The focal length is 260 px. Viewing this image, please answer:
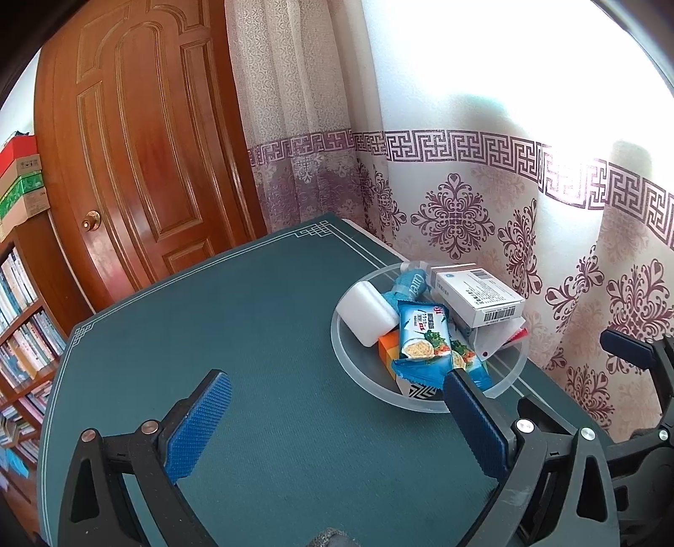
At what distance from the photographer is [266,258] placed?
19.38 inches

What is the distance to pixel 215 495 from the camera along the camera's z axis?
16.9 centimetres

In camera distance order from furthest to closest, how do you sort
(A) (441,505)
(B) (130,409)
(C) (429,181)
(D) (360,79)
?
1. (D) (360,79)
2. (C) (429,181)
3. (B) (130,409)
4. (A) (441,505)

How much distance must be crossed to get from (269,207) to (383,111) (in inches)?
13.30

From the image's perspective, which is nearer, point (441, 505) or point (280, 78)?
point (441, 505)

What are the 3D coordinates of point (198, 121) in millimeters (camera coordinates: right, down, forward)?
(-461, -574, 616)

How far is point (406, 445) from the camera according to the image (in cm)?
19.8

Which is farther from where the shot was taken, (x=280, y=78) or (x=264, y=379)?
(x=280, y=78)

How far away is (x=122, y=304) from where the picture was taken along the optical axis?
17.64 inches

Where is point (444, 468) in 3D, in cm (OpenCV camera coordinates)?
(9.1, 14.9, 17.3)

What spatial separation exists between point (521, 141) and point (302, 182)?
17.78 inches

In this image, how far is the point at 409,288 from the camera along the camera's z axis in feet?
0.990

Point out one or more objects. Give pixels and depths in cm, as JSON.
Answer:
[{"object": "orange box", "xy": [388, 349], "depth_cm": 24.8}]

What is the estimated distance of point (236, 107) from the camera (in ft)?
2.148

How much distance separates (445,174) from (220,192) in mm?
748

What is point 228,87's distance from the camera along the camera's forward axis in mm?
600

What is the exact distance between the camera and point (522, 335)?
0.210 meters

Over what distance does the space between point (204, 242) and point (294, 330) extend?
2.292 ft
